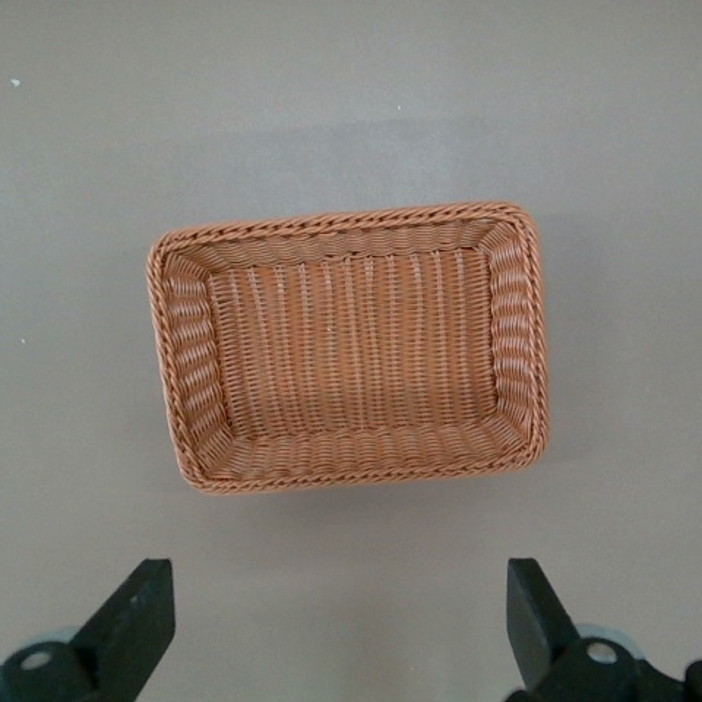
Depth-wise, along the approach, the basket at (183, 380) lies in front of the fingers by thirty-five centimetres.
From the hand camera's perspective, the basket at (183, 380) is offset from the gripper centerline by one centimetre up.
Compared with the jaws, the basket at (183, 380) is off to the left.
